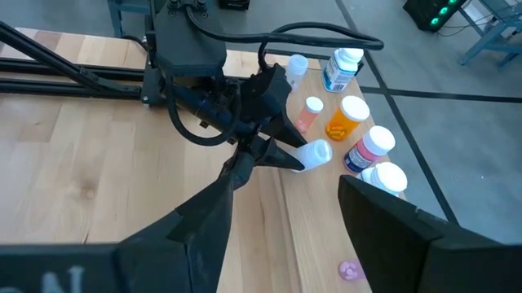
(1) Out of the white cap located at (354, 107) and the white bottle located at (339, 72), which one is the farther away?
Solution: white bottle
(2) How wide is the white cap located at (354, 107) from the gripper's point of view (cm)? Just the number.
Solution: 4.4
